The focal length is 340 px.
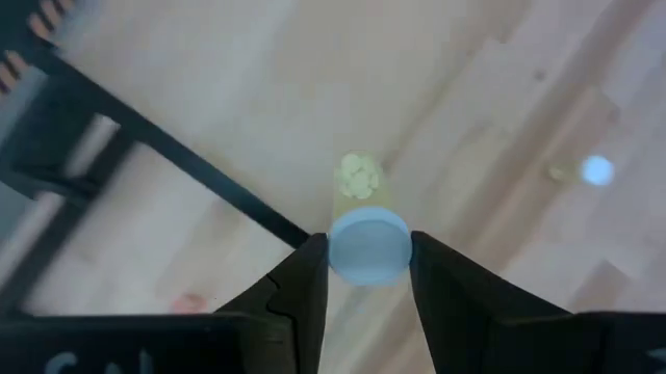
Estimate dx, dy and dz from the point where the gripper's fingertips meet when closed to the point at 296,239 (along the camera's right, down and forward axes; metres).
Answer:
(-0.031, 0.007, 0.069)

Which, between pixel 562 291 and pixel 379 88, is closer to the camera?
pixel 379 88

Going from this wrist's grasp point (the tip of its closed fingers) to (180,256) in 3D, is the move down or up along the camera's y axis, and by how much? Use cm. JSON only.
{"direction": "down", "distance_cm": 5.0}

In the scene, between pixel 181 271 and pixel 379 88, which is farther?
pixel 181 271

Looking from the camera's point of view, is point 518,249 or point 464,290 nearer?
point 464,290

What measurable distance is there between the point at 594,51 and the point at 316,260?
0.444 metres

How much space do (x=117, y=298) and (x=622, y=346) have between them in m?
0.418

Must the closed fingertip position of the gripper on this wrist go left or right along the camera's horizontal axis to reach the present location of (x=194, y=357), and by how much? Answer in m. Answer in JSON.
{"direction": "left", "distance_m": 0.026}

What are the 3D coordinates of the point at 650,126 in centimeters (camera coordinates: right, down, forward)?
(35.7, -7.3, 37.9)

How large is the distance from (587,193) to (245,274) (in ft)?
1.284

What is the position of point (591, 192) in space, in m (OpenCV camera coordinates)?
(0.290, 0.003, 0.378)

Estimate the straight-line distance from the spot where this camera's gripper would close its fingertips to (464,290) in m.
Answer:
0.045

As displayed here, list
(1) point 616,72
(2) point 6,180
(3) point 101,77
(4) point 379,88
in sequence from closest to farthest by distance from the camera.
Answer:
(3) point 101,77 < (4) point 379,88 < (2) point 6,180 < (1) point 616,72

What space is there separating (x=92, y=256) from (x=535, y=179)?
482 mm

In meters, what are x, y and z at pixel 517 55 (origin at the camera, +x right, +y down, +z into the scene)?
(0.198, -0.148, 0.365)

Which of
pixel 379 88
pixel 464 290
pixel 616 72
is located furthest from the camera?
pixel 616 72

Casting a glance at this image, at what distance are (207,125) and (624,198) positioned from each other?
44.8 centimetres

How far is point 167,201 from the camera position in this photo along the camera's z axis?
13.71 inches

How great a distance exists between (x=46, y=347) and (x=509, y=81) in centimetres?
42.0

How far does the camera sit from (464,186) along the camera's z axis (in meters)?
0.369

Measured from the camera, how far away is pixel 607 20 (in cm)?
37.0

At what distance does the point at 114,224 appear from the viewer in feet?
1.133

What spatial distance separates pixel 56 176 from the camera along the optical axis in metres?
0.320

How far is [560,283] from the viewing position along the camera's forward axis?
1.250ft

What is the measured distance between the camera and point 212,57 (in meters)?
0.203

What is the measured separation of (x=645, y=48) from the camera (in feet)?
1.227

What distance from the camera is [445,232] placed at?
370mm
